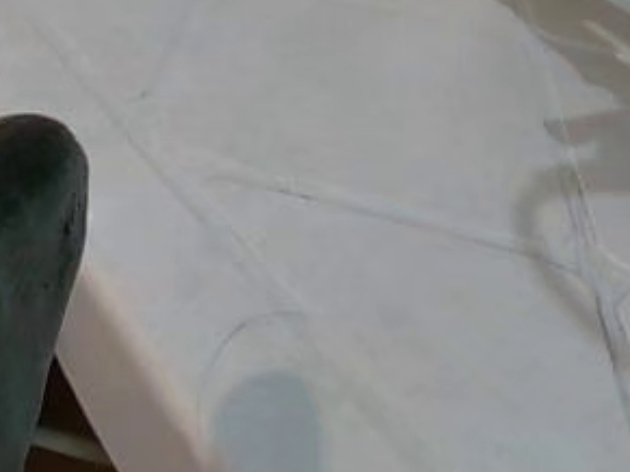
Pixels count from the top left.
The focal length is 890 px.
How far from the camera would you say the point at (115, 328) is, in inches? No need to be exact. 7
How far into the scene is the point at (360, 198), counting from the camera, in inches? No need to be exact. 8
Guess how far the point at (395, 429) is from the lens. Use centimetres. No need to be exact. 16
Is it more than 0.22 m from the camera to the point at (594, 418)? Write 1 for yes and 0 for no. 0
